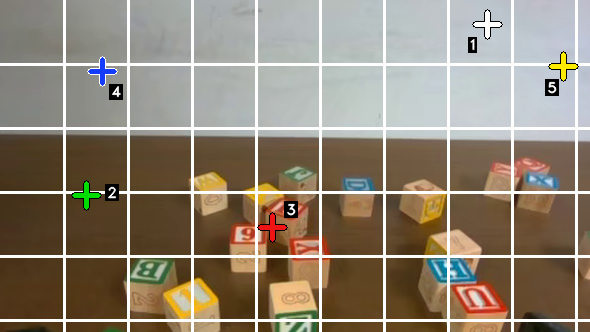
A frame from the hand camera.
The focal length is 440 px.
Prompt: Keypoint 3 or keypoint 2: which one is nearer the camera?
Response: keypoint 3

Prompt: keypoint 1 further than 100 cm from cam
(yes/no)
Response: No

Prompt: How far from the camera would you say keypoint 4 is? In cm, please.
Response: 58.4

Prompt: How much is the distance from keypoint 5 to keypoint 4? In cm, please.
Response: 61.8

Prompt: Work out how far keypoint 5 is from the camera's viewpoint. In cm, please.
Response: 59.8

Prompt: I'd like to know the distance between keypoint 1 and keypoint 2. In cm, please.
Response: 53.1

